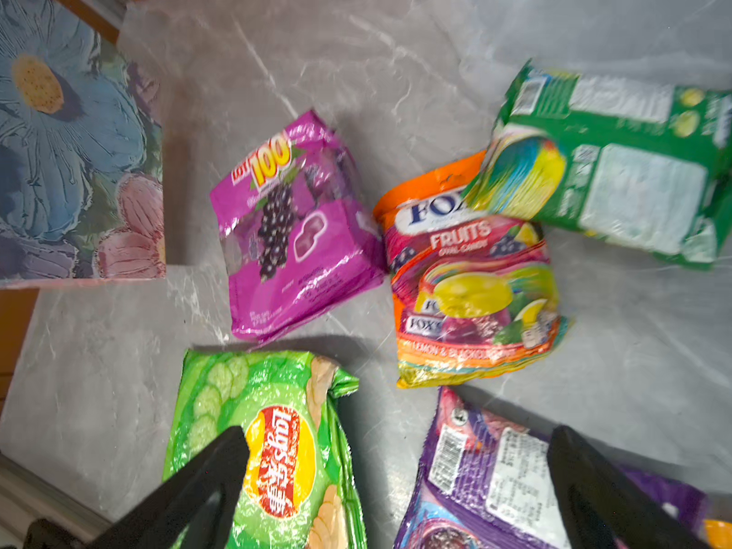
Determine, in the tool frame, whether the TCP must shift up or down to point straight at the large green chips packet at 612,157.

Move the gripper up.

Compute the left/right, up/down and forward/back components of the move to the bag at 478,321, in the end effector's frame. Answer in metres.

Go 0.054 m right, 0.038 m down and 0.113 m forward.

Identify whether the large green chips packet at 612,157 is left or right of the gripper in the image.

Going by the photo, right.

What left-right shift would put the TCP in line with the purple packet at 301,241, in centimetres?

Best guess: 7.7 cm left.

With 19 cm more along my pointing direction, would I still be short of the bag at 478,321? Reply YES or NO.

NO.

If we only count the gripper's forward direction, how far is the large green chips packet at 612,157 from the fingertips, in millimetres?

153 mm ahead.

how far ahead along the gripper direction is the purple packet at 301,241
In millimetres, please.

The purple packet at 301,241 is 163 mm ahead.

